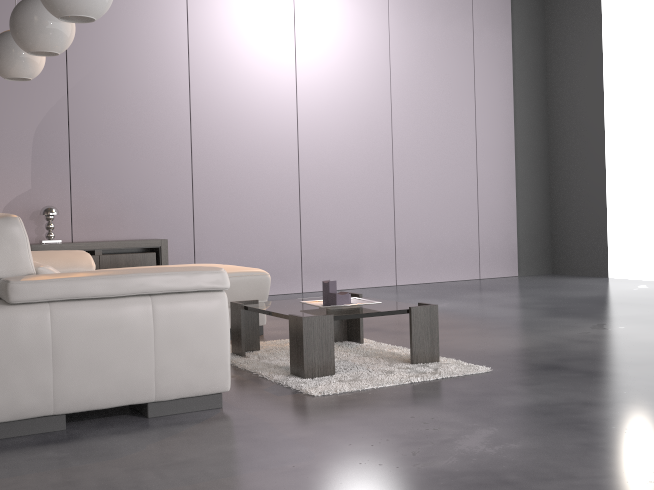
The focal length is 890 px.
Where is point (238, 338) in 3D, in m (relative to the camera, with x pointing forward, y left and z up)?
(4.57, 0.45, -0.47)

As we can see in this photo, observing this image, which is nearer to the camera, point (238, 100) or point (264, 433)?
point (264, 433)

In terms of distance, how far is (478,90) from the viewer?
8.99 metres

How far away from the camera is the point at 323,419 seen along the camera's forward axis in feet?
10.4

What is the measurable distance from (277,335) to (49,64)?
3.27 meters

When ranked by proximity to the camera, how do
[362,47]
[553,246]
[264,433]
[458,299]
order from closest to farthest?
[264,433], [458,299], [362,47], [553,246]

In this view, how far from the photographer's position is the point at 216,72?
7771 millimetres

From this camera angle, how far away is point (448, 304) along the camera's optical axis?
6769 mm

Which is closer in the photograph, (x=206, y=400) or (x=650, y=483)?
(x=650, y=483)

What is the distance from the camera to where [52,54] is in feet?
15.1

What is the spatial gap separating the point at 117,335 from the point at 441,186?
599 centimetres

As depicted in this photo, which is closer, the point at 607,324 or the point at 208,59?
the point at 607,324

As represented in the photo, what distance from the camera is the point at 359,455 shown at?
2.67m

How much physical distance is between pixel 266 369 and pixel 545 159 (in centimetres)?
610

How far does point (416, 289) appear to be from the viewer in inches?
321

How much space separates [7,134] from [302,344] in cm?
417

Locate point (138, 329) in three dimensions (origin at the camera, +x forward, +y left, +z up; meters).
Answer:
(3.24, 0.67, -0.30)

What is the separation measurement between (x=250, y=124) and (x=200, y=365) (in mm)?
4821

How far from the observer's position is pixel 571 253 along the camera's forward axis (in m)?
9.19

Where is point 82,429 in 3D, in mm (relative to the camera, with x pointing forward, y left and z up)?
(3173, 846, -640)

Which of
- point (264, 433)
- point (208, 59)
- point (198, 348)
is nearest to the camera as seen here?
point (264, 433)

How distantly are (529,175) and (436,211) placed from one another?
127 centimetres

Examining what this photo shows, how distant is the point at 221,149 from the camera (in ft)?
25.6
